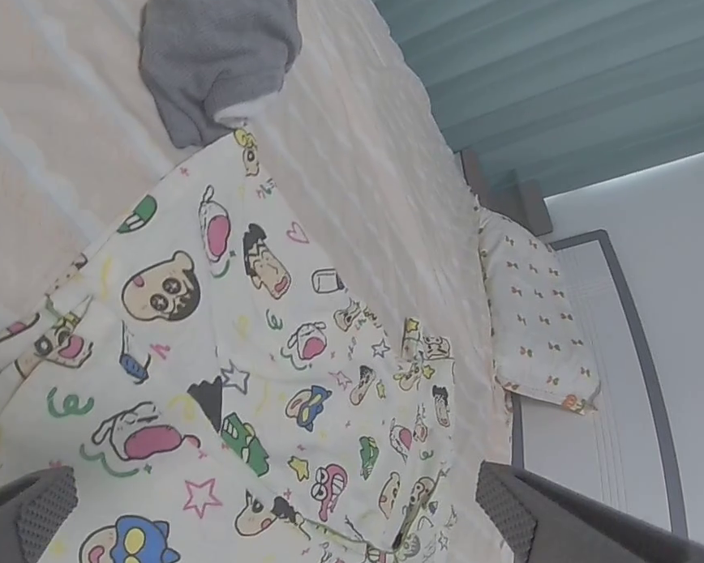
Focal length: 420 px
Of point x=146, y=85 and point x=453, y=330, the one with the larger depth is point x=453, y=330.
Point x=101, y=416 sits 6.5 in from the camera.
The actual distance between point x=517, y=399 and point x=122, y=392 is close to 52.7 in.
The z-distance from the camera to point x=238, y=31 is 10.7 in.
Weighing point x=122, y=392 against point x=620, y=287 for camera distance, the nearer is point x=122, y=392.
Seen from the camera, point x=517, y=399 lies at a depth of 51.5 in.
